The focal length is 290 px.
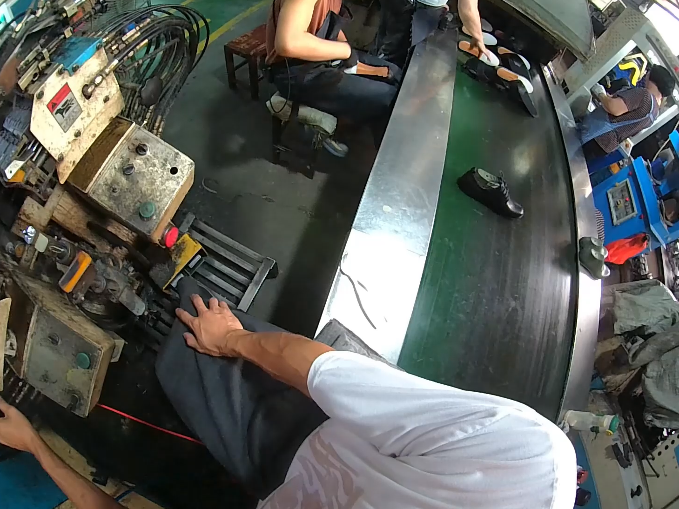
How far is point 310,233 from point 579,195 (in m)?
1.50

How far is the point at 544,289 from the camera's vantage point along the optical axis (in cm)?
88.9

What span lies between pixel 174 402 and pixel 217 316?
0.850 ft

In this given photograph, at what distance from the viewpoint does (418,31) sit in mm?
1075

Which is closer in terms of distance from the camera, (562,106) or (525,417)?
(525,417)

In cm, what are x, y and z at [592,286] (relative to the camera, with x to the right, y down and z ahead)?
(119.0, 15.1, 95.2)

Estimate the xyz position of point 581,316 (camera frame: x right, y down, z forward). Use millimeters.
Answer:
(1031, 267, 880)

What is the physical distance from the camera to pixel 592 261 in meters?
0.95

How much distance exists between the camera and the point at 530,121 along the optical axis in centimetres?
119.7

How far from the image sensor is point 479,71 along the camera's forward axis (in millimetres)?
1151

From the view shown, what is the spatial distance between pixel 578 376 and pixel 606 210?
6.985ft

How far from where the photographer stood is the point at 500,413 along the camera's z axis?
0.16 m

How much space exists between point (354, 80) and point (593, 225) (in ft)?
4.63

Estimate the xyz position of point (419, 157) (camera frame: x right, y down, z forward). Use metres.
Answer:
(0.260, -0.318, 0.876)

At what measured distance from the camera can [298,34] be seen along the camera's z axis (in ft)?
2.08

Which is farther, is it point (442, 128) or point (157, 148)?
point (442, 128)

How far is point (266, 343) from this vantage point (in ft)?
1.31

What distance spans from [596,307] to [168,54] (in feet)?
6.30

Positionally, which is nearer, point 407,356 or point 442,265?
point 407,356

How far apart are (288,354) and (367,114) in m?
1.12

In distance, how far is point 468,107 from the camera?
3.493 ft

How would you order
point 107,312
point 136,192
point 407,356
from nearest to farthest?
point 136,192, point 407,356, point 107,312

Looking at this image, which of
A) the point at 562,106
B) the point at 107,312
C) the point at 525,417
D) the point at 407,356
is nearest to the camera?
the point at 525,417
